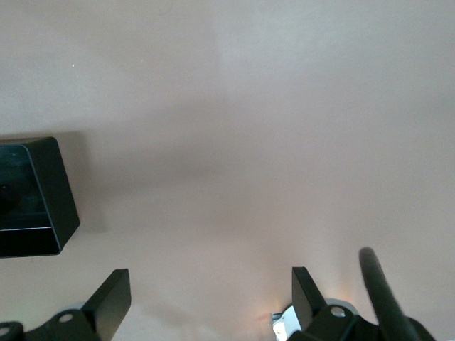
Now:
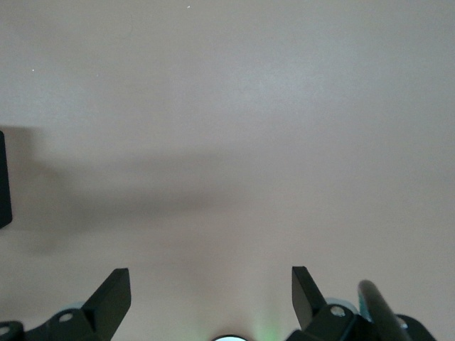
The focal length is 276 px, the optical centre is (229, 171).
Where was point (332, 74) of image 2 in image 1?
[403, 20]
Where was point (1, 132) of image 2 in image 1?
[53, 138]
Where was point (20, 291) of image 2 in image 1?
[100, 284]
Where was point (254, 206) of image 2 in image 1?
[321, 176]
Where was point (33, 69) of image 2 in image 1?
[73, 65]
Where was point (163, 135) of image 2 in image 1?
[220, 115]
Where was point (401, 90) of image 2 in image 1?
out of view
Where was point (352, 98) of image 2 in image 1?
[426, 44]
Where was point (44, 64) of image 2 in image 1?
[83, 57]
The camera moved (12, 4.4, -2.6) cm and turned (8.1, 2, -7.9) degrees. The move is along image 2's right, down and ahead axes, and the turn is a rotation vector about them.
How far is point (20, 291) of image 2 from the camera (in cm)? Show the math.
In image 1: (100, 284)
Lens distortion: small
Corrected for the turn = (100, 284) rotated by (-8.1, -2, 7.9) degrees = (60, 313)
Parallax in x = 60 - 20 = 40 px
Pixels from centre = 60 - 229 = -169 px
Depth = (focal length * move right - pixels from centre * move ahead) / parallax = (276 * 12 - (-169) * (-2.6)) / 40 = (3312 - 439.4) / 40 = 2872.6 / 40 = 71.8 cm
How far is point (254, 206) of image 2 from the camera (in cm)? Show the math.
In image 1: (321, 176)
Lens distortion: small
Corrected for the turn = (321, 176) rotated by (-8.1, -2, 7.9) degrees = (308, 227)
Parallax in x = 308 - 254 = 54 px
Pixels from centre = 308 - 229 = 79 px
Depth = (focal length * move right - pixels from centre * move ahead) / parallax = (276 * 12 - 79 * (-2.6)) / 54 = (3312 - (-205.4)) / 54 = 3517.4 / 54 = 65.1 cm
